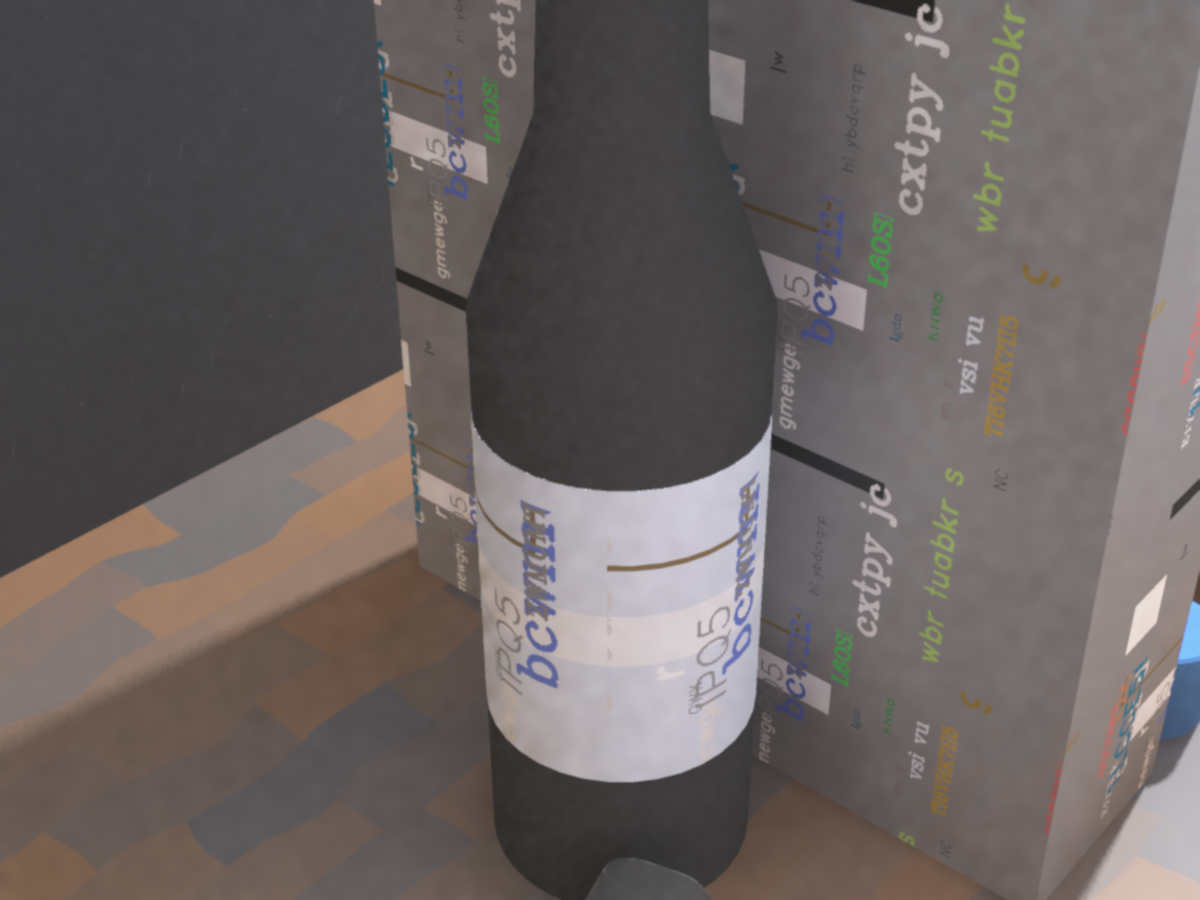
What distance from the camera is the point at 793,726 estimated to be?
1.370 ft

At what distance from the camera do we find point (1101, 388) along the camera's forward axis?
0.318 m

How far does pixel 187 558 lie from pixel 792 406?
20.7 cm

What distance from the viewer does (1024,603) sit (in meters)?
0.353

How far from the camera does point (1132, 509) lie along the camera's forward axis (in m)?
0.337

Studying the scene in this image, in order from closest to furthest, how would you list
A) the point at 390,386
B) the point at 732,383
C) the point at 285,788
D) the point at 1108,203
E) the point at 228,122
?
the point at 1108,203 → the point at 732,383 → the point at 285,788 → the point at 228,122 → the point at 390,386

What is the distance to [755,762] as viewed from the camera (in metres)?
0.432

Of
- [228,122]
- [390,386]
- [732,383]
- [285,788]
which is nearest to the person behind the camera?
[732,383]

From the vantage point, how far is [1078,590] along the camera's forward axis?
1.123 feet

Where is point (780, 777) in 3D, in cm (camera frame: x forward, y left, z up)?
(42.8, -4.4, -7.9)

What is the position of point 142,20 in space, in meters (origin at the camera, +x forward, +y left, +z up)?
(0.457, 0.118, 0.111)

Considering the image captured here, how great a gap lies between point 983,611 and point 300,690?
183 mm

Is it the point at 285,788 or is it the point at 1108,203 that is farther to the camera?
the point at 285,788

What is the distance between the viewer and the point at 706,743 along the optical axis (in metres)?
0.373

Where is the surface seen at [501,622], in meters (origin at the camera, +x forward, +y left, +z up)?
(0.363, 0.020, -0.035)

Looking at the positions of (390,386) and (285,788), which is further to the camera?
(390,386)

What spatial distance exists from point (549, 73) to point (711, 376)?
6.1 centimetres

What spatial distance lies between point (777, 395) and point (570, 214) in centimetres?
8.2

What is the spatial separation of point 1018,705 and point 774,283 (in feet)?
0.331

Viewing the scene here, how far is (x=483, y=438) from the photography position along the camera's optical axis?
34.2 centimetres

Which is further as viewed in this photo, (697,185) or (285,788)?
(285,788)

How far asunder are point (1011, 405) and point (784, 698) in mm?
111

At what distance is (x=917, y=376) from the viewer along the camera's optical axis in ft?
1.133
